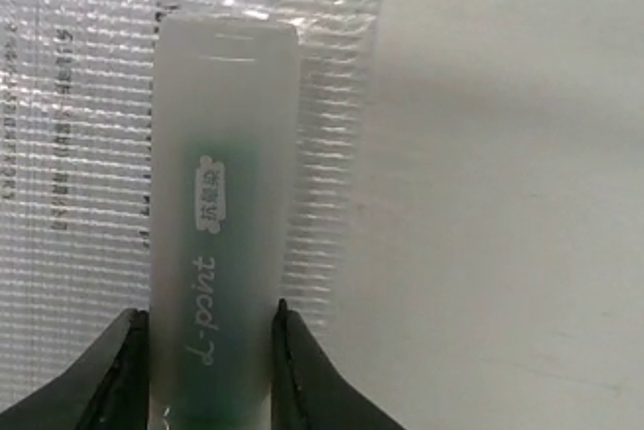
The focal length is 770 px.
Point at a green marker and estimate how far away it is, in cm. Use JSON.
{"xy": [226, 71], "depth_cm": 12.2}
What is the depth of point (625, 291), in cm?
17.9
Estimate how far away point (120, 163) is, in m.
0.168
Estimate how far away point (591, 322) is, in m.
0.182
